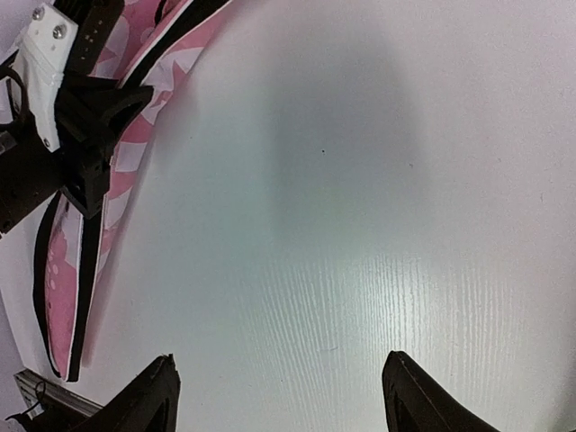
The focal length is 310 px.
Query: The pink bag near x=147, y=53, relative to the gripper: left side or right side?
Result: The answer is left.
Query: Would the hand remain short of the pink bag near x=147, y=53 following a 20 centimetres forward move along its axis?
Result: No
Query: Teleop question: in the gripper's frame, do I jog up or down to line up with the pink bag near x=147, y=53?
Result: Shift up.
